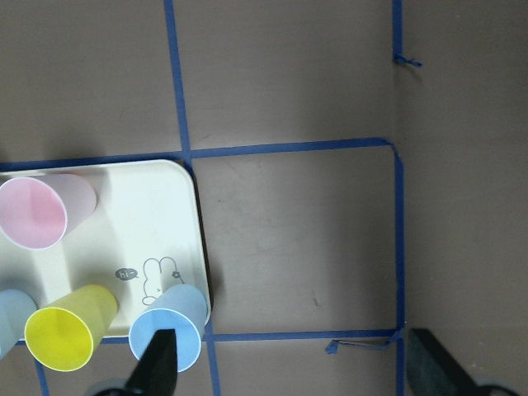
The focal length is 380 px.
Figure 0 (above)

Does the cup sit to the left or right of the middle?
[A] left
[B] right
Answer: A
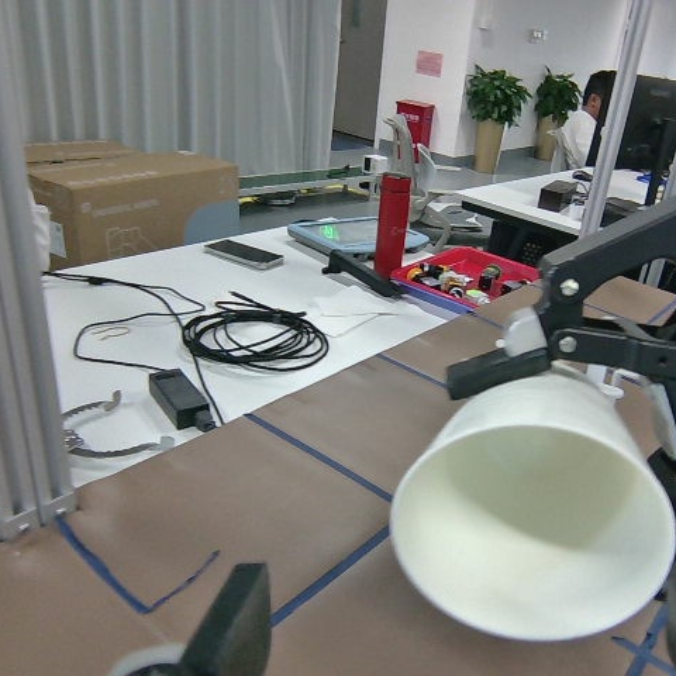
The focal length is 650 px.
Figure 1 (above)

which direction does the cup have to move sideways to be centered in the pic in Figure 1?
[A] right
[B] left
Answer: B
